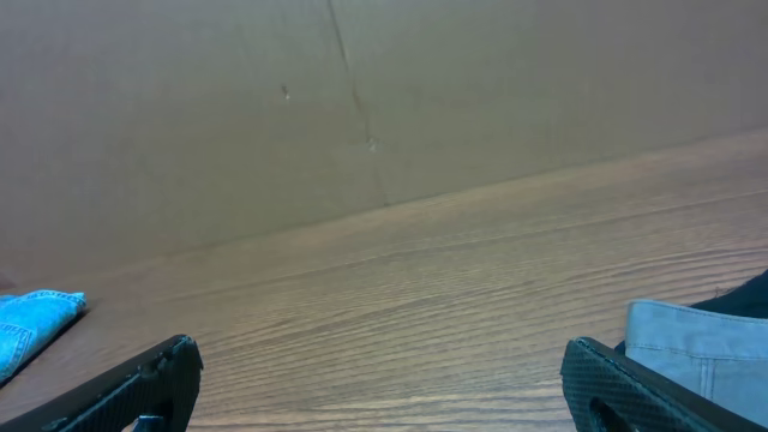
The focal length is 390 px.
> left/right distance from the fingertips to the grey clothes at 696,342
I'd say 20.8 cm right.
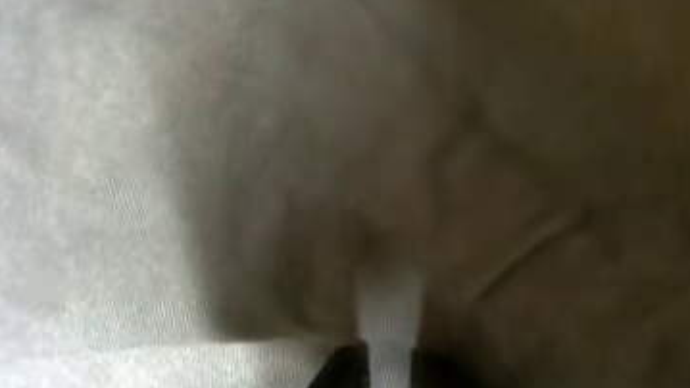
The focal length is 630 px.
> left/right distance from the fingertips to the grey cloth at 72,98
I'd say 4.4 cm left.
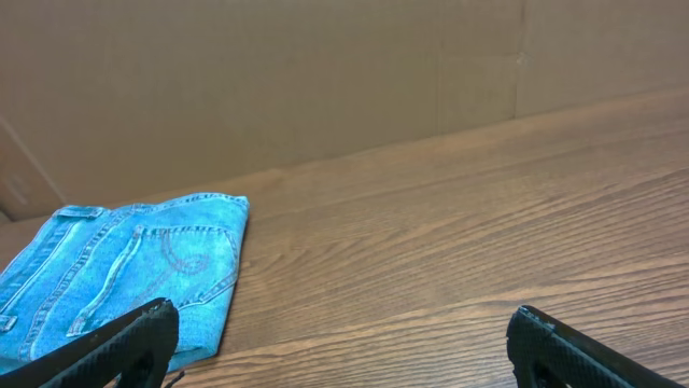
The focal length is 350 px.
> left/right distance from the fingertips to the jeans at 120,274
I'd say 22.9 cm left.
